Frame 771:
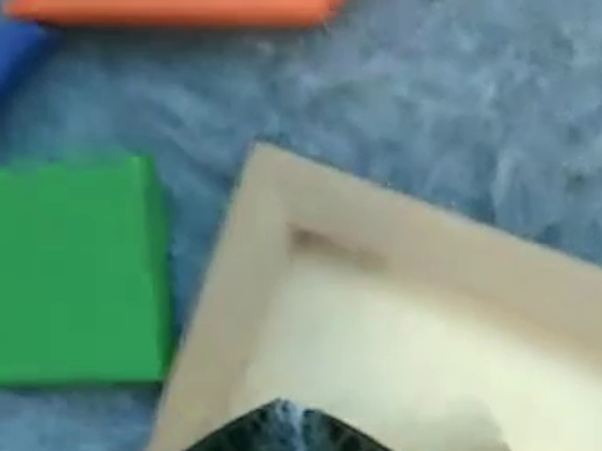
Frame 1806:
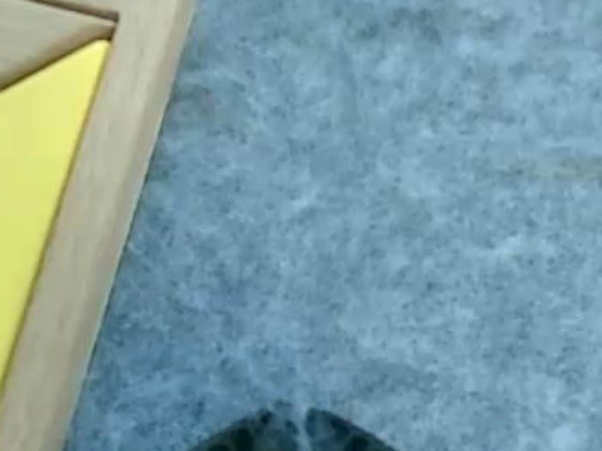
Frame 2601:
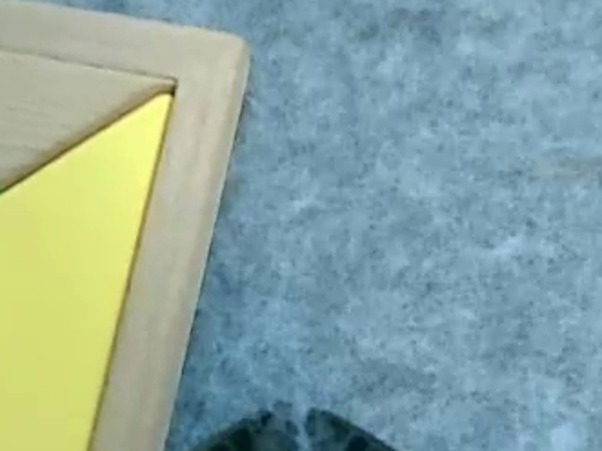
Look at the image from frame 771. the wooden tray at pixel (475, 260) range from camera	11.7 cm.
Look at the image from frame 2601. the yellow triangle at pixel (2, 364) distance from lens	13.3 cm.
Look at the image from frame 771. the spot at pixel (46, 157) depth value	13.9 cm.
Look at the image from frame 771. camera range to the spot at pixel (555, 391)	11.9 cm.
